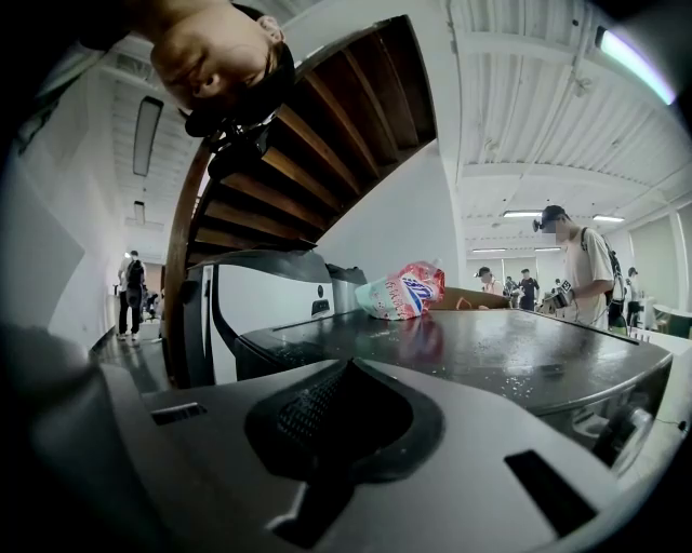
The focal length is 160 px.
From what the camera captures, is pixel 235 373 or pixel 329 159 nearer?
pixel 235 373

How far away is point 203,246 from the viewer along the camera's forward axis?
1266 mm

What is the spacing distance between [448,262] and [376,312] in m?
1.335

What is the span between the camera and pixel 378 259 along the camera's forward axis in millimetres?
1701

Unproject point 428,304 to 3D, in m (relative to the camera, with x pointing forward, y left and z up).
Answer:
(0.460, -0.235, -0.089)

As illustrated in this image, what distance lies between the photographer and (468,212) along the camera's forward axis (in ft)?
10.462

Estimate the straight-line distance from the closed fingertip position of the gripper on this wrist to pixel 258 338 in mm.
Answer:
187

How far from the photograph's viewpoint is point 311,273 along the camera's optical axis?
646 millimetres

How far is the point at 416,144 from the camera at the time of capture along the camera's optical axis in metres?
1.437

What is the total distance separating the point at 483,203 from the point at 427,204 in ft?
8.106

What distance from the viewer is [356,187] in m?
1.645

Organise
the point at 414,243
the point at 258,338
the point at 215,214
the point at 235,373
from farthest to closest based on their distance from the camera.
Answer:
the point at 414,243, the point at 215,214, the point at 235,373, the point at 258,338

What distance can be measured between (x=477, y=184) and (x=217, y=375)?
11.997 ft

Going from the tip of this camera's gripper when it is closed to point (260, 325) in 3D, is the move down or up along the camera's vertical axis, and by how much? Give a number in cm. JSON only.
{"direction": "down", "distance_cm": 10.6}

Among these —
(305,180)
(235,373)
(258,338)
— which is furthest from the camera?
(305,180)

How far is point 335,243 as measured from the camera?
6.310 ft

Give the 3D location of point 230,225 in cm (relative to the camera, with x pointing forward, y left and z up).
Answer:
(124.9, 108.2, 44.8)

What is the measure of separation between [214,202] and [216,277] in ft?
3.205

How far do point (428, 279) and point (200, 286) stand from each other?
0.848m

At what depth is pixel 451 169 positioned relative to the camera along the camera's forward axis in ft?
5.679

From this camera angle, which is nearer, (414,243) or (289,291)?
(289,291)

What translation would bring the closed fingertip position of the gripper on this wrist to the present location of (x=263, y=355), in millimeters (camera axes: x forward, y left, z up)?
(69, 101, -48)

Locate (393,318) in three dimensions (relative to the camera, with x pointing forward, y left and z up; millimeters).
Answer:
(404, -109, -112)

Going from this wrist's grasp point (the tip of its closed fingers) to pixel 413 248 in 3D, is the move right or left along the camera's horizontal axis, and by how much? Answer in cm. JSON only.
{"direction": "right", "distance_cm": 63.6}

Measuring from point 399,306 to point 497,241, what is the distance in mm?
5897

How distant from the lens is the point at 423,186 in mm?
1526

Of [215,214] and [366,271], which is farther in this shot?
[366,271]
